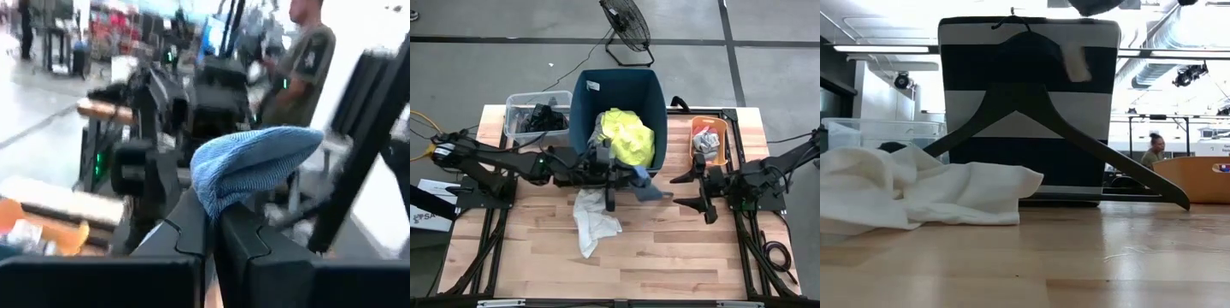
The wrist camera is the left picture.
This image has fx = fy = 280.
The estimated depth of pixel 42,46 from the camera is 173.0 inches.
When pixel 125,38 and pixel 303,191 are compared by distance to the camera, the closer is pixel 303,191.
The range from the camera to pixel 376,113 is 18.6 inches.
